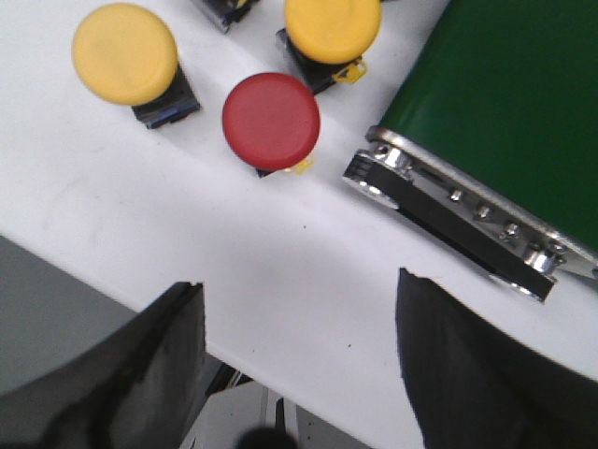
width across the red button at (x=271, y=112) - 37 mm
the yellow button at (x=125, y=55) depth (from camera) - 171 mm
Euclidean the yellow button at (x=125, y=55)–the red button at (x=271, y=112) - 57 mm
estimated depth of the red button at (x=271, y=112) - 175 mm
